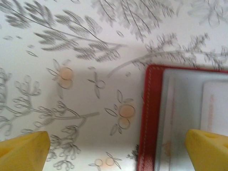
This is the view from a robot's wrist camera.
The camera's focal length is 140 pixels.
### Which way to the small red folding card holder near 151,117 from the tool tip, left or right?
right

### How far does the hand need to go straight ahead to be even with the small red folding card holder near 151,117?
~0.8 in

